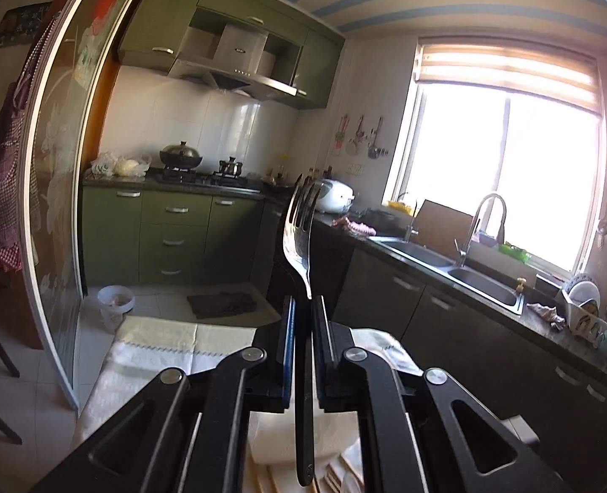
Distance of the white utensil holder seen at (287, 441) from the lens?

About 215 mm from the camera.

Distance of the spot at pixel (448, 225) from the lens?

About 1296 mm from the camera.

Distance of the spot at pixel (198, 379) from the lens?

About 72 mm from the camera.

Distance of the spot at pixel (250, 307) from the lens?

About 1800 mm from the camera.

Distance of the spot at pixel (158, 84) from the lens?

About 1471 mm from the camera.

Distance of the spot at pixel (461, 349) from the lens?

About 772 mm from the camera.

